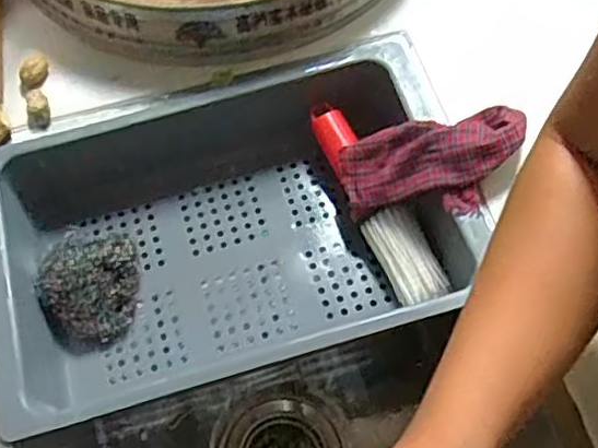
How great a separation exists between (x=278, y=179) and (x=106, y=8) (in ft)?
0.72

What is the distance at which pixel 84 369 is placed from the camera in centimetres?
58.5

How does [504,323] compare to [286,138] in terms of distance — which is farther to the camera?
[286,138]

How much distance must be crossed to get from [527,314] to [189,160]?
1.284ft

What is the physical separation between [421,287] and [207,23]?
0.28 meters

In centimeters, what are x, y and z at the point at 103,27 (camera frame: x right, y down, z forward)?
(-17.2, -17.2, 59.7)

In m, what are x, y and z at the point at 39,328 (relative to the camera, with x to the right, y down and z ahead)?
(-0.223, 0.090, 0.585)

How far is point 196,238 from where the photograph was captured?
634mm

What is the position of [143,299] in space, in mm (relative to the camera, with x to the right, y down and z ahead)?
(-137, 67, 606)

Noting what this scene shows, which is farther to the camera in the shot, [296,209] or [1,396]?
[296,209]

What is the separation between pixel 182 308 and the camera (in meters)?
0.60

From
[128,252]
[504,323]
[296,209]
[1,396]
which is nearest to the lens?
[504,323]

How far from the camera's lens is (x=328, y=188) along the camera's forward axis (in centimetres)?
65.8

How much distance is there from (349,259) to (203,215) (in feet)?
0.47

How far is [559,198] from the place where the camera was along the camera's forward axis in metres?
0.36

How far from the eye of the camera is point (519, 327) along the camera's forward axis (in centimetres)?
34.0

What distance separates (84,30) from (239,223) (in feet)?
0.75

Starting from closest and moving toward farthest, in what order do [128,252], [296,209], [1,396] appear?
[1,396] < [128,252] < [296,209]

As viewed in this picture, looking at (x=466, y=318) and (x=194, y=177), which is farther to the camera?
(x=194, y=177)

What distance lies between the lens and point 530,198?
0.38 m

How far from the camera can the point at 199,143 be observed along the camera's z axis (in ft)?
2.11

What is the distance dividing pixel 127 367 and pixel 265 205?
0.632 ft

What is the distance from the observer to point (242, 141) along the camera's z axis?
0.66 metres
